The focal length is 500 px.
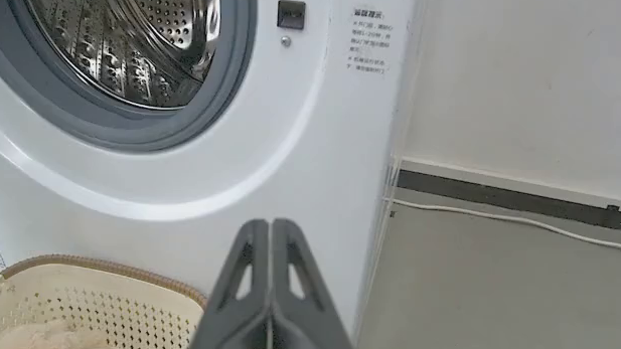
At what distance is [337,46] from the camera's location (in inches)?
15.27

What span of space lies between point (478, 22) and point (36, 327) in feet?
2.615

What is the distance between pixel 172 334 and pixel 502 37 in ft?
2.294

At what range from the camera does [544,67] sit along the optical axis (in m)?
0.867

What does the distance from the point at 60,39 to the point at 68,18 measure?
0.032m

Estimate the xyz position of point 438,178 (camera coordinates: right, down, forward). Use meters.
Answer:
(0.249, 0.008, 1.011)

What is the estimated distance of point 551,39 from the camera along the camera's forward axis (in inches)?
33.18

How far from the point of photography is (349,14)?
0.373 metres

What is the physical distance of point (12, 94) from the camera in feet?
1.759

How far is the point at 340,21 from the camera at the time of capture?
0.377m

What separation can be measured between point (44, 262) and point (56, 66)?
0.807ft

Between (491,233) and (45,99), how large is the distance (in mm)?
791

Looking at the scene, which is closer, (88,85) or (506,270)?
(88,85)

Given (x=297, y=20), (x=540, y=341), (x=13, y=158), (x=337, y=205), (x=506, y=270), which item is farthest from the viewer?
(x=506, y=270)

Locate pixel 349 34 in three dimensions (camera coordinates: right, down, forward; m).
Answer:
(0.028, -0.105, 0.381)

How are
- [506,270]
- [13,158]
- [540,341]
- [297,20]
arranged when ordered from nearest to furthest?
[297,20] → [13,158] → [540,341] → [506,270]

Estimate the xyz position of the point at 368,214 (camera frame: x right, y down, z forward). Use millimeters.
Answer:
(52, 37, 459)

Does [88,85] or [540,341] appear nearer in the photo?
[88,85]

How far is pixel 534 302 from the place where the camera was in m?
0.818

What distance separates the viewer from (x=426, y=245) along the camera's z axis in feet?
3.010

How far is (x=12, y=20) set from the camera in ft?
1.728

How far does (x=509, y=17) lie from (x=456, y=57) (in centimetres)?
10.1

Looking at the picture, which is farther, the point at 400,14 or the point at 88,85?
the point at 88,85
